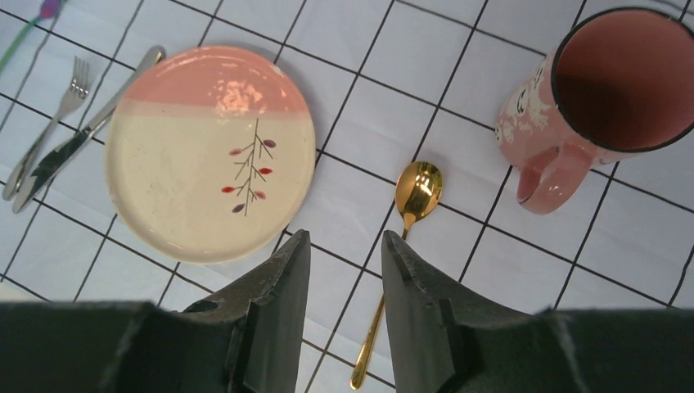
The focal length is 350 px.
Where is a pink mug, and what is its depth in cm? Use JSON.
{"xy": [601, 108], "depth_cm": 27.4}
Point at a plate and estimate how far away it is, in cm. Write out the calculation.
Position in the image: (210, 141)
Edges: (209, 47), (209, 262)
Apparent size = 262 - 47 = 215 px
Physical size: about 20.9 cm
Distance = focal length * physical size / apparent size = 350 * 20.9 / 215 = 34.0 cm
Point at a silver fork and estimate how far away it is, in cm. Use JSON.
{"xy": [75, 94], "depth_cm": 36.6}
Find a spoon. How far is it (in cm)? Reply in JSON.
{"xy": [420, 180], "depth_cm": 29.7}
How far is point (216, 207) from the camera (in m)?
0.334
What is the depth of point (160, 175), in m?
0.342
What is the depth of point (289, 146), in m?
0.331
